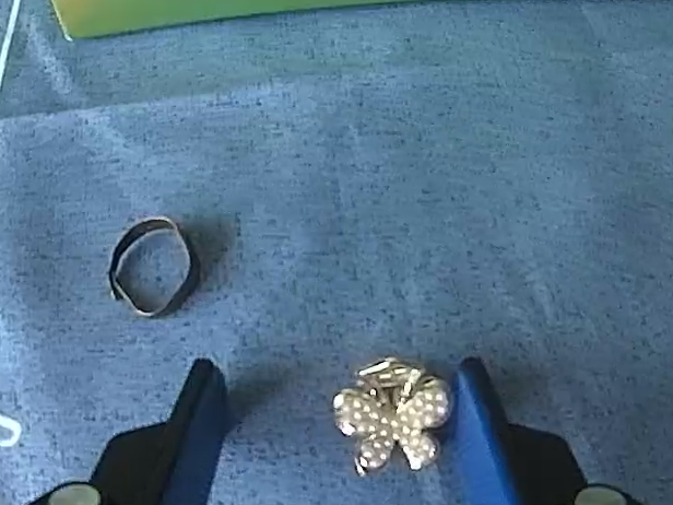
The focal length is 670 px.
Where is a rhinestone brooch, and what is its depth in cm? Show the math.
Position in the image: (389, 417)
Opposite edges: (335, 419), (449, 410)
Size in the image = √((449 − 335)² + (419 − 410)²) = 114 px
Actual size ≈ 2.1 cm
Depth = focal length × actual size / size in the image = 670 × 2.1 / 114 = 12.3 cm
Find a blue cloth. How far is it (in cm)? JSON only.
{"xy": [333, 124], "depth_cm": 16.0}
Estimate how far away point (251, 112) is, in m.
0.163
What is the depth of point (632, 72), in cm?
17.0
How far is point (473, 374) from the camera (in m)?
0.118
